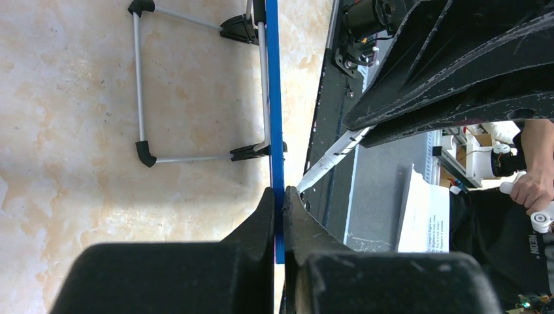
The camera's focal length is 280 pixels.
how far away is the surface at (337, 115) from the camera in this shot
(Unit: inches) I'd say 19.3 inches.
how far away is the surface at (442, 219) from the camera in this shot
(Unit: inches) I'd say 29.5 inches.
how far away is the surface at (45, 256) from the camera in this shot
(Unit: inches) I'd say 8.3 inches.
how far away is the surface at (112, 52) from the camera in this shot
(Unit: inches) I'd say 9.9 inches.
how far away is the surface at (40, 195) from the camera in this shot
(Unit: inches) I'd say 8.3 inches.
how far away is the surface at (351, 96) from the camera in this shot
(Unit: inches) I'd say 20.5 inches.
